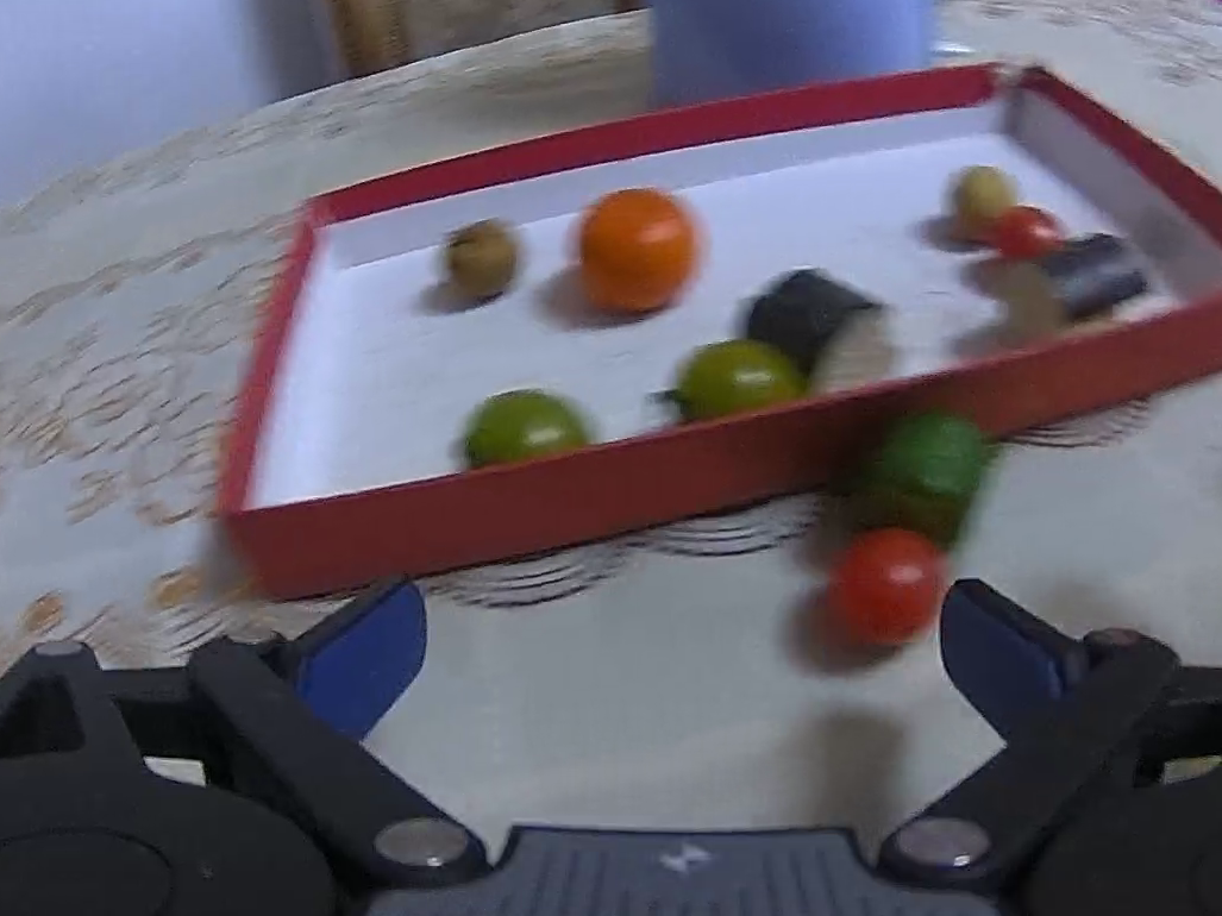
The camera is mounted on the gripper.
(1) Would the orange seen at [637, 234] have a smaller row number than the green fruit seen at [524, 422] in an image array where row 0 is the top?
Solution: yes
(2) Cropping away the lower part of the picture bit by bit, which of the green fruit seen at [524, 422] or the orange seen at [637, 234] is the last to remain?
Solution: the orange
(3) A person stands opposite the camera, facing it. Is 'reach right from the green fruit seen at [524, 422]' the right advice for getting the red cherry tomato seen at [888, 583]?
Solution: no
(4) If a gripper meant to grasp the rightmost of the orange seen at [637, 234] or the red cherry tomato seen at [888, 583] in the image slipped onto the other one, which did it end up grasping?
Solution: the orange
